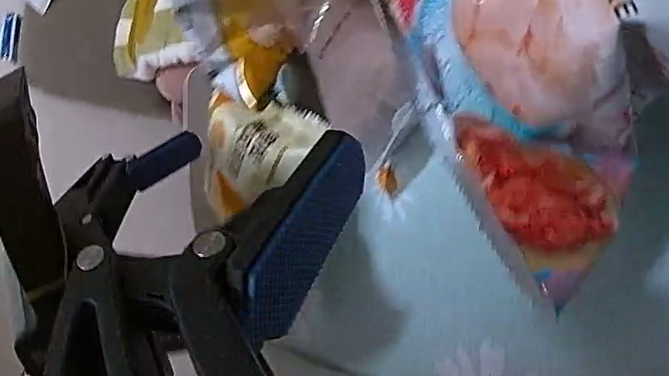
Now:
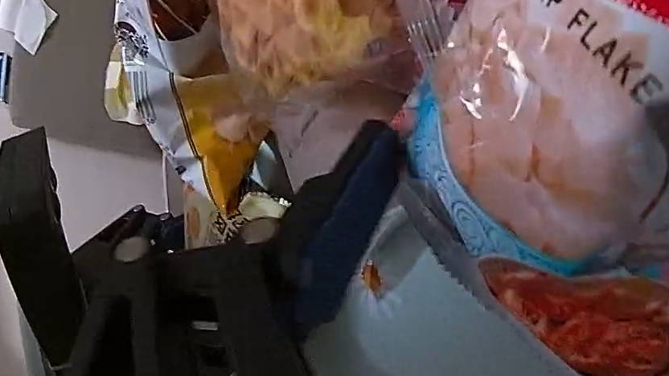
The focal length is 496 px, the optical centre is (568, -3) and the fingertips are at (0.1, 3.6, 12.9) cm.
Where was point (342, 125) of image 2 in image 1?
[373, 24]
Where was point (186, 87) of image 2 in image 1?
out of view
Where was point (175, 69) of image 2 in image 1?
out of view
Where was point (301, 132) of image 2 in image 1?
[333, 35]
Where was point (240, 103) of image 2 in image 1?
[275, 12]
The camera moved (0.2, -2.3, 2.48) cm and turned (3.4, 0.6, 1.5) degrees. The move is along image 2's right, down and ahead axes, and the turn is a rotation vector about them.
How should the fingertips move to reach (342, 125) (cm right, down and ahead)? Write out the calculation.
In image 1: (373, 24)
Lens distortion: too large to triangulate
Depth by eye: about 15.5 cm
Right of the camera: about -7.9 cm
Down from the camera: about 4.5 cm
Offset = (right, down, depth) - fingertips = (-7.9, 4.5, 15.5) - (0.1, 3.6, 12.9) = (-8.0, 0.9, 2.6) cm
Would closing now pinch that exact spot? no
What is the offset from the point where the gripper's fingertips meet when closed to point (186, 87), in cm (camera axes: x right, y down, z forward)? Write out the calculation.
In image 1: out of view, so can't triangulate
Depth by eye: about 14.9 cm
Right of the camera: about -14.9 cm
Down from the camera: about 3.6 cm
Offset = (right, down, depth) - fingertips = (-14.9, 3.6, 14.9) - (0.1, 3.6, 12.9) = (-15.0, 0.0, 2.0) cm
Would closing now pinch that exact spot? no
